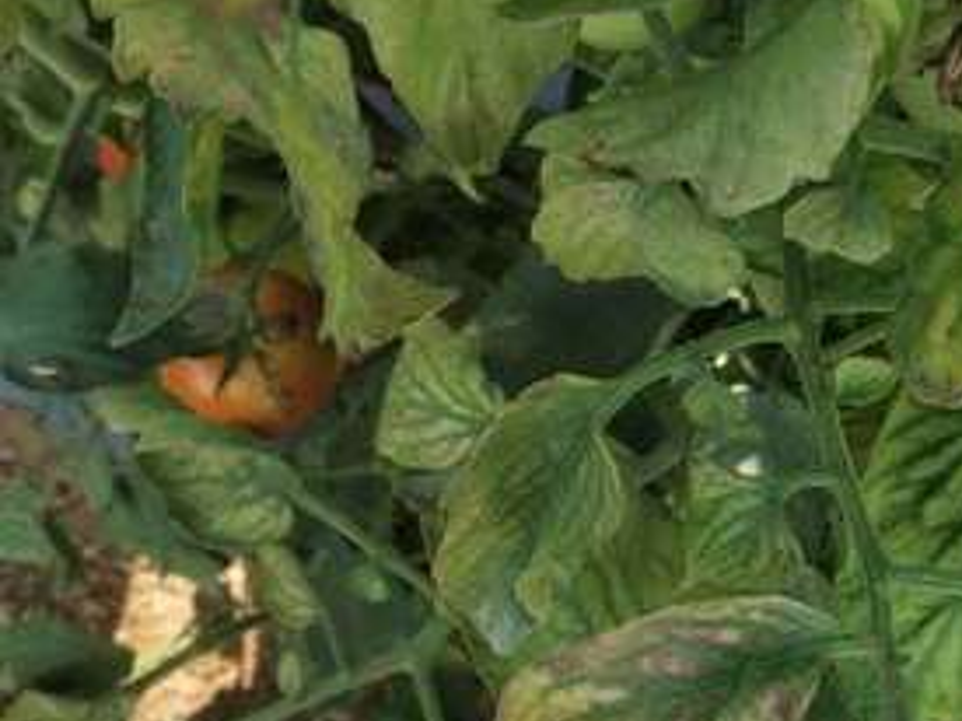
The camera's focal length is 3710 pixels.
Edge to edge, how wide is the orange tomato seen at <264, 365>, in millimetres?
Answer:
about 52 millimetres
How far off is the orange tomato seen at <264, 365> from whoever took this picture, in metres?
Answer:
about 1.147 metres
